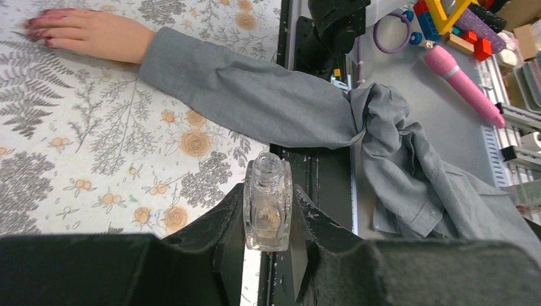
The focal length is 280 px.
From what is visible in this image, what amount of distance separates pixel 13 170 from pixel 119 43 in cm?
19.5

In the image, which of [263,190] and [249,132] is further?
[249,132]

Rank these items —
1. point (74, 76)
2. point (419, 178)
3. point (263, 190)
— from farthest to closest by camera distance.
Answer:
point (419, 178) > point (74, 76) > point (263, 190)

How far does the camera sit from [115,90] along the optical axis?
1.229 ft

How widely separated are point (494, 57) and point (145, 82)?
34.39 inches

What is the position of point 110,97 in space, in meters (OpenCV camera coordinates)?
(-0.219, -0.080, 0.370)

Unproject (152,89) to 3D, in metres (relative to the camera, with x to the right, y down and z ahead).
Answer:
(-0.171, -0.096, 0.393)

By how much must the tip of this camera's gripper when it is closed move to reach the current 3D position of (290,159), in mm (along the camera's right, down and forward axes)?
(31, -14, 273)

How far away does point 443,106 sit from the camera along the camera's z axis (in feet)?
1.932

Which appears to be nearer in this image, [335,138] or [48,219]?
[48,219]

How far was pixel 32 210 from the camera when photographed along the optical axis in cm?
29.8

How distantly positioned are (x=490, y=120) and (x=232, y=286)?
0.720 metres

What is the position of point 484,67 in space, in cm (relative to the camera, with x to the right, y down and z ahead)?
(54.7, -22.8, 69.7)

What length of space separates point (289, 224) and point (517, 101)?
253.2 centimetres

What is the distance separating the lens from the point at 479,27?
67.7 centimetres

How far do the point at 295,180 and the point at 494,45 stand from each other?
689mm

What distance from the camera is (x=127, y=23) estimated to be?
37.4cm

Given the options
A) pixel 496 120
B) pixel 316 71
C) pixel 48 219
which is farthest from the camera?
pixel 496 120

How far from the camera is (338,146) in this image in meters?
0.413

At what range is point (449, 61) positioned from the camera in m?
0.577

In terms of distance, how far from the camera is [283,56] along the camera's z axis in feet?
1.629

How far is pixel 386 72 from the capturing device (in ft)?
1.860

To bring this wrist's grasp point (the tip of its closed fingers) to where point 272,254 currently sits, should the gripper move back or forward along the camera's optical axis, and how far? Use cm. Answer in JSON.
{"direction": "forward", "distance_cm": 21.8}

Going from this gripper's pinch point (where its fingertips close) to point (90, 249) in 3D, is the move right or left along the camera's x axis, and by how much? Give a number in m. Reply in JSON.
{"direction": "left", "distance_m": 0.020}

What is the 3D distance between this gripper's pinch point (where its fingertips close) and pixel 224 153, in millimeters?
253

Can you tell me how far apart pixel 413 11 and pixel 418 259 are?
762 millimetres
